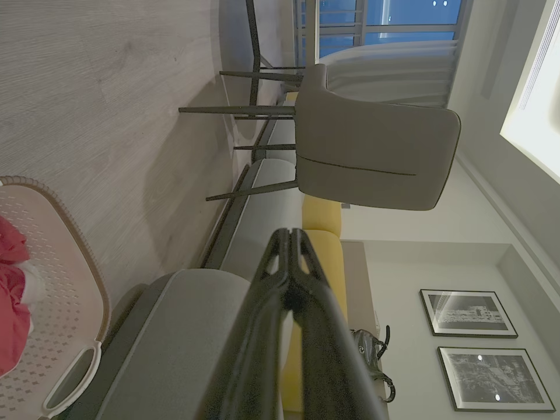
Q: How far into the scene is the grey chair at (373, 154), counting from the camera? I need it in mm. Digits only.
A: 944
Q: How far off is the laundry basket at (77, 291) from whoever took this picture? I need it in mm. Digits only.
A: 460
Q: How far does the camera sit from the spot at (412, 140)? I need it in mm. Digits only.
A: 881
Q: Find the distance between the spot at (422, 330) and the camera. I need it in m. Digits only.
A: 2.135
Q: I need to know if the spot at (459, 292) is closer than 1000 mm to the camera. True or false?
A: False.
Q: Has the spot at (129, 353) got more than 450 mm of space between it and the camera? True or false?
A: True.
